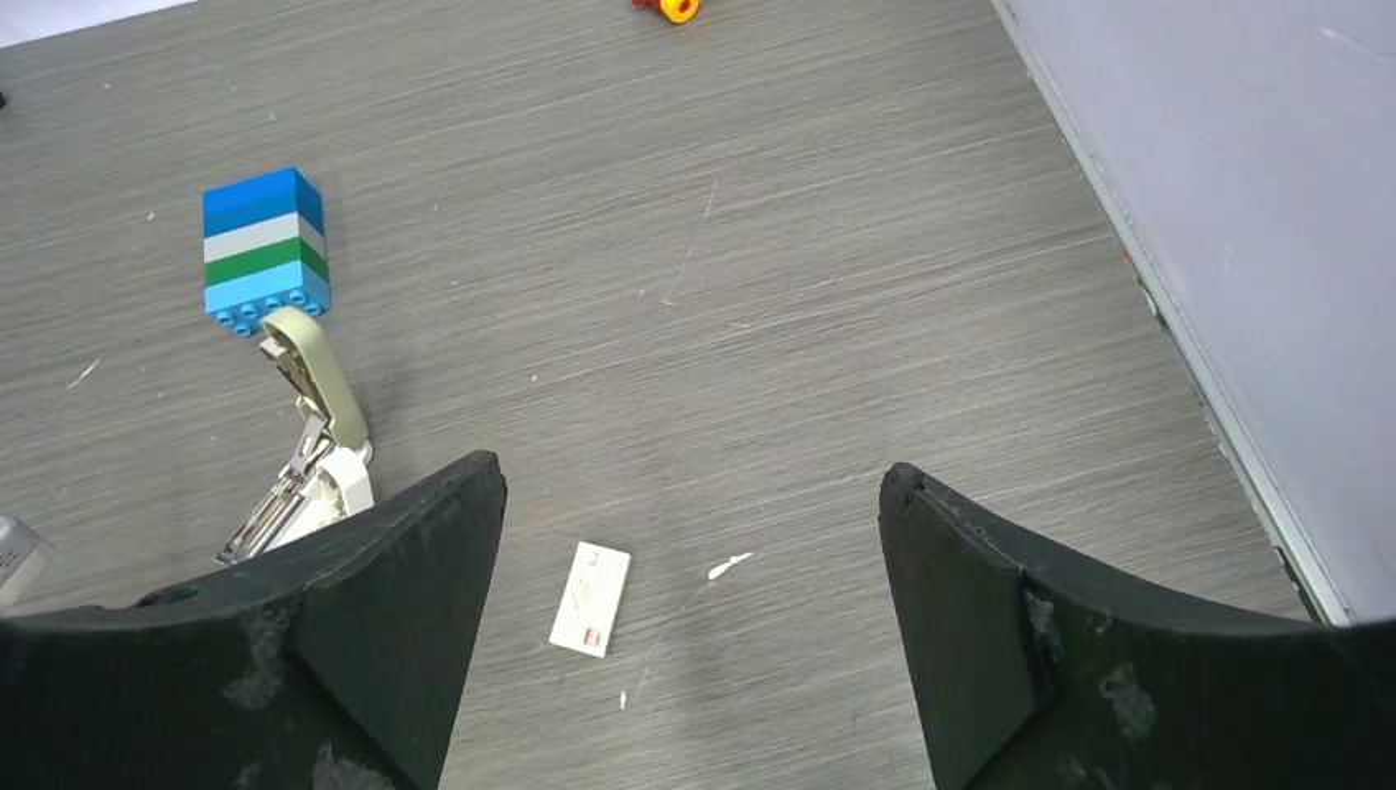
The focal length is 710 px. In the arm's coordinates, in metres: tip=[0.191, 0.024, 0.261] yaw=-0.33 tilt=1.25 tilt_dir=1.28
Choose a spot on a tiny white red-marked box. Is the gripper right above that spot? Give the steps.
Tiny white red-marked box: pixel (588, 608)
Going straight down, the gripper lands at: (746, 597)
Offset right in the picture ≈ -0.082 m
Offset up in the picture ≈ -0.007 m
Picture right, in the arm's axes = (cos(yaw), sin(yaw)) = (cos(-0.33), sin(-0.33)) = (0.946, -0.324)
Picture up, in the arm's axes = (-sin(yaw), cos(yaw)) = (0.324, 0.946)
Move = offset right * picture right + offset up * picture up = -0.082 * (0.946, -0.324) + (-0.007) * (0.324, 0.946) = (-0.080, 0.020) m
Target = tip + move = (0.191, 0.024) + (-0.080, 0.020) = (0.111, 0.044) m
Distance to move = sqrt((-0.080)^2 + 0.020^2) = 0.082 m
Lined up (within 0.02 m)? 0.082 >= 0.02, so no
